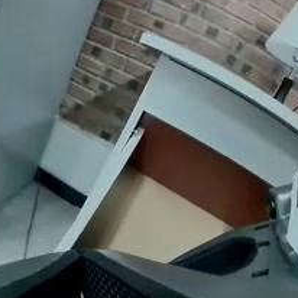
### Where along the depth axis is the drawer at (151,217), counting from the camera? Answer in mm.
367 mm

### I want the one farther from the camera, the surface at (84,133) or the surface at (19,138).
the surface at (84,133)

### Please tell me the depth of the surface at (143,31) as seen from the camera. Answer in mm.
751 mm

